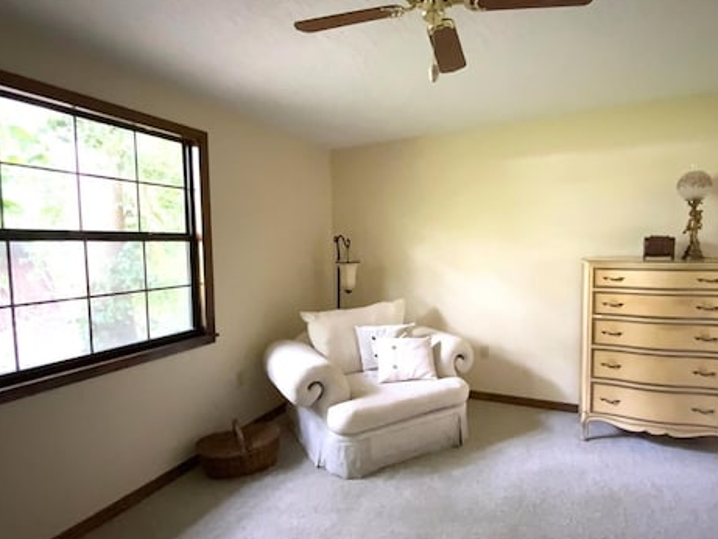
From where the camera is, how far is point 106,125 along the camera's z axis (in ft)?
7.75

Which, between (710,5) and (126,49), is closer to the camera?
(710,5)

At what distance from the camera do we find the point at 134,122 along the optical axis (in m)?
2.42

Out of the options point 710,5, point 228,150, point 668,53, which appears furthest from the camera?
point 228,150

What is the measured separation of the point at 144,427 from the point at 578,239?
126 inches

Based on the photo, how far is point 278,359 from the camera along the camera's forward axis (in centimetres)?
290

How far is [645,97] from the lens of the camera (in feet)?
9.03

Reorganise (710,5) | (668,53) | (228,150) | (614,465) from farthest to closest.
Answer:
(228,150) → (614,465) → (668,53) → (710,5)

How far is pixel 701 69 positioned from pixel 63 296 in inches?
144

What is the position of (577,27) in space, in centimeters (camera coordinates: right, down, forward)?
(99, -109, 181)

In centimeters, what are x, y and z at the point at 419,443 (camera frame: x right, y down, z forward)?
(40, 112, 268)

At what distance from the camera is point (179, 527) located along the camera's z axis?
216cm

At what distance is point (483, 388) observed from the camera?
142 inches

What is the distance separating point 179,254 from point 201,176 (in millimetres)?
527

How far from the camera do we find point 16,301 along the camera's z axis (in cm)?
200

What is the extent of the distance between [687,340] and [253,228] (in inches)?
119

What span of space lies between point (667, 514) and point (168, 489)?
2.69 meters

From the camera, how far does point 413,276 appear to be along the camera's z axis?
3872 millimetres

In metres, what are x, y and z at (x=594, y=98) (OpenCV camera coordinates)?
(1.64, -1.18, 2.78)

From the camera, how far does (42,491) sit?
201cm

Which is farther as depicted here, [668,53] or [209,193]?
[209,193]

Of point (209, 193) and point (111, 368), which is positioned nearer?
point (111, 368)

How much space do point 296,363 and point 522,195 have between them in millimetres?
2212
